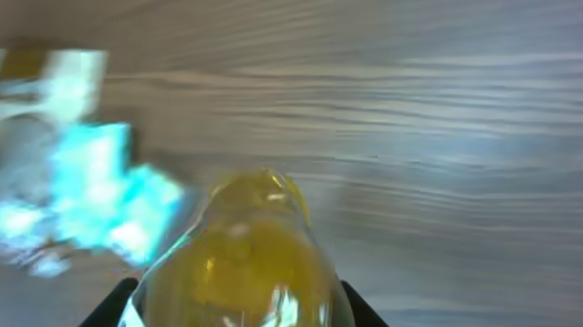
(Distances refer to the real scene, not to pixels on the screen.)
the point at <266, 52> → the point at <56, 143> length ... 227mm
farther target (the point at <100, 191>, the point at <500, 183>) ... the point at <100, 191>
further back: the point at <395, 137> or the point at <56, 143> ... the point at <56, 143>
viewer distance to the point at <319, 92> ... 332mm
